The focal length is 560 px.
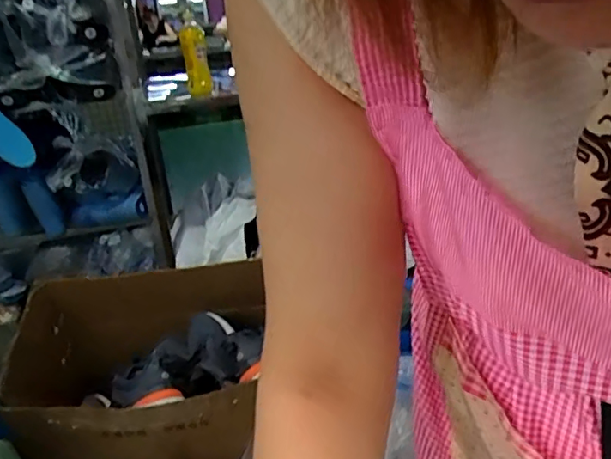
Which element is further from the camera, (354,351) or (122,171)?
(122,171)

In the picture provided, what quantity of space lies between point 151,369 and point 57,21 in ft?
3.068

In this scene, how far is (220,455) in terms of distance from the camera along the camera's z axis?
3.479ft

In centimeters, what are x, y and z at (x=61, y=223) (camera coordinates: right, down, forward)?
(-69.4, -1.8, 158.8)

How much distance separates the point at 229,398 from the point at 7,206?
3.793ft

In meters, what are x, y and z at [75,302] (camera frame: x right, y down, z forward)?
(-0.605, 0.190, 1.468)

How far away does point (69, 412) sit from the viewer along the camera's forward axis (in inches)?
39.38

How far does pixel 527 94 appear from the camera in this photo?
205mm

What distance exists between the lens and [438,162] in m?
0.230

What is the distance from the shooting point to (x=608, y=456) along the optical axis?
0.334 m

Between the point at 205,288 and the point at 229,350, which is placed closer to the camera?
the point at 229,350

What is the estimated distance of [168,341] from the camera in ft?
3.933

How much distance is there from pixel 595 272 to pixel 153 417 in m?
0.935

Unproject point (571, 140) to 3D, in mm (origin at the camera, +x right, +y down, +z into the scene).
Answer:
(97, -32, 203)

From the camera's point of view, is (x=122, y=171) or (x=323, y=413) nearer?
(x=323, y=413)

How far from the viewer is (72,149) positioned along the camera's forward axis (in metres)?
1.661

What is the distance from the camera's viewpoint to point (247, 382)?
1.030 metres

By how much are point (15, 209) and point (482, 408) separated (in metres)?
1.735

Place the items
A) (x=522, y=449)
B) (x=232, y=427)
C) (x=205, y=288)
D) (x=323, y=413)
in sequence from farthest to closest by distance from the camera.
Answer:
1. (x=205, y=288)
2. (x=232, y=427)
3. (x=522, y=449)
4. (x=323, y=413)

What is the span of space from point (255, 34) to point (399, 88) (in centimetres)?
7.4

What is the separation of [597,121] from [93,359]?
1579 mm

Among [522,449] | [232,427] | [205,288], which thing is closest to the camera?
[522,449]

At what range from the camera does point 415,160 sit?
0.243 m
